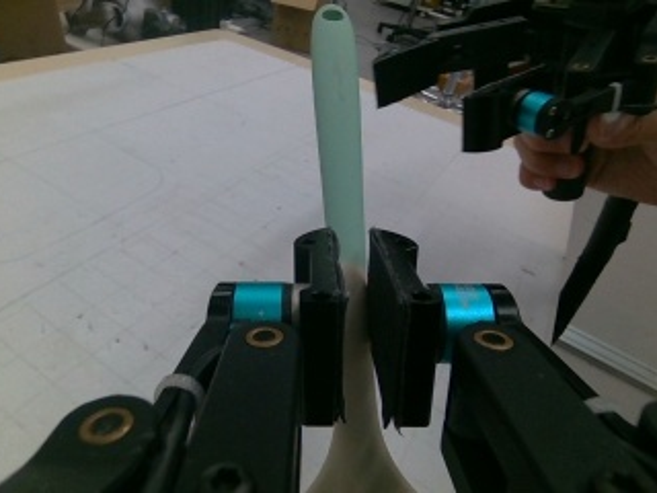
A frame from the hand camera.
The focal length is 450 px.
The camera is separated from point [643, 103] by 19.1 centimetres.
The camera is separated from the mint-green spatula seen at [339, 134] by 11.7 centimetres.
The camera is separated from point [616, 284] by 148.3 centimetres.
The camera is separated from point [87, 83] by 43.1 centimetres.
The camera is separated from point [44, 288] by 22.7 centimetres.
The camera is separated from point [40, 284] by 22.9 centimetres.
